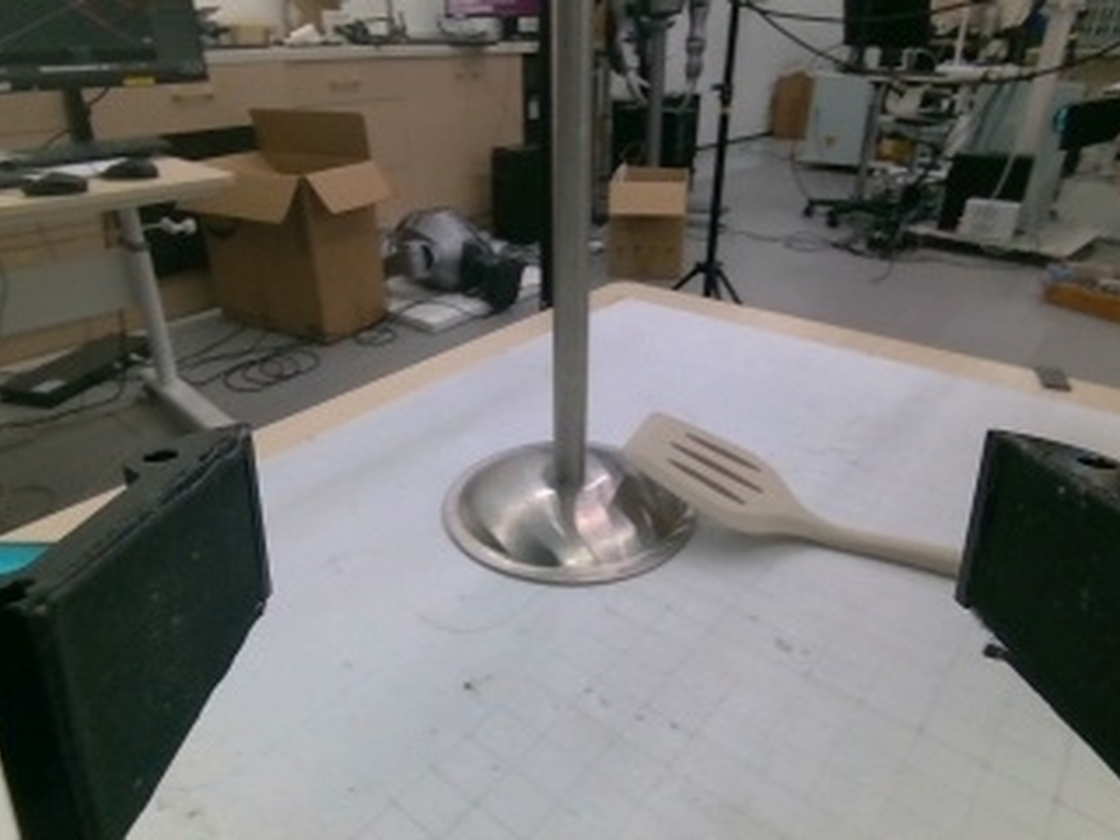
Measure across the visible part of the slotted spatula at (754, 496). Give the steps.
Actual size ≈ 17.1 cm
Edges: (630, 437), (892, 562)
Size in pixels = √((892 - 630)² + (562 - 437)²) = 290 px
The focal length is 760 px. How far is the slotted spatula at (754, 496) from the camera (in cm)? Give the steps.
Distance from the camera = focal length × actual size / size in pixels = 760 × 17.1 / 290 = 44.8 cm
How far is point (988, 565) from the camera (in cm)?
9.1
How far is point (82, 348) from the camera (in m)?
2.202
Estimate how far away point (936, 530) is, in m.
0.463
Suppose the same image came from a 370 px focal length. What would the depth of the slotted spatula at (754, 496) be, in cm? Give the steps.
Distance from the camera = focal length × actual size / size in pixels = 370 × 17.1 / 290 = 21.8 cm
